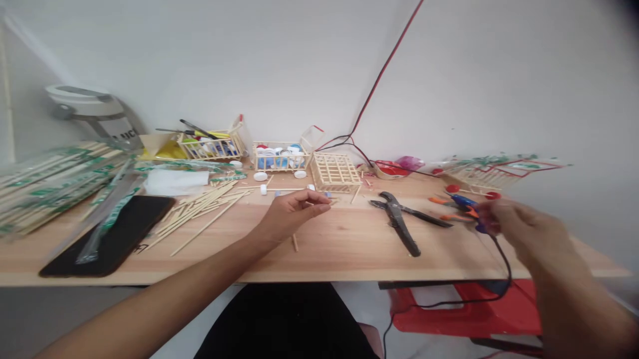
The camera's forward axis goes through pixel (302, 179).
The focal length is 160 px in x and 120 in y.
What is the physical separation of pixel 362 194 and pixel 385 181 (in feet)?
0.425

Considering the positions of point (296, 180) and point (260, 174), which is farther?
point (296, 180)

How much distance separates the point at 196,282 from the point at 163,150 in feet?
1.191

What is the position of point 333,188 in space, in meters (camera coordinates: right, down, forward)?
(0.079, 0.030, 0.409)

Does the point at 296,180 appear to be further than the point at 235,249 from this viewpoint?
Yes

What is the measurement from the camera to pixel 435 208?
16.53 inches

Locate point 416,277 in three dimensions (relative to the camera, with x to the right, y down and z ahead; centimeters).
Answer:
(19.1, 21.9, 26.8)

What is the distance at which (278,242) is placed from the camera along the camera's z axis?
20.7cm

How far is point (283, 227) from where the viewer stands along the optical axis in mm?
211

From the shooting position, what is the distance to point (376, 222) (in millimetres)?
343

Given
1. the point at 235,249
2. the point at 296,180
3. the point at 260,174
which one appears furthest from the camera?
the point at 296,180

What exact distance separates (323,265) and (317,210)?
133 mm

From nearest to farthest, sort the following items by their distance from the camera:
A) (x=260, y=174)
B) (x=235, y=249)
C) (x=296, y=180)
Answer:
(x=235, y=249) < (x=260, y=174) < (x=296, y=180)

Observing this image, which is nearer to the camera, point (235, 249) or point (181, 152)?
point (235, 249)

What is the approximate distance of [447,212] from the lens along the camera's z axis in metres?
0.415

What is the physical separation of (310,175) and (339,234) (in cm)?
22.0

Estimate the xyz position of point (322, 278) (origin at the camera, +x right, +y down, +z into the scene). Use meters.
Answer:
(0.031, 0.212, 0.256)

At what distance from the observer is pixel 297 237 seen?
29.1 cm

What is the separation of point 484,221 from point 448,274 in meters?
0.137

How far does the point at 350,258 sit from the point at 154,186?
1.379 feet

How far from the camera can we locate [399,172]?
1.626 feet

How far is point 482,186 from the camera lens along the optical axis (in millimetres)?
465

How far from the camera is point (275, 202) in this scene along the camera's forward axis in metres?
0.231
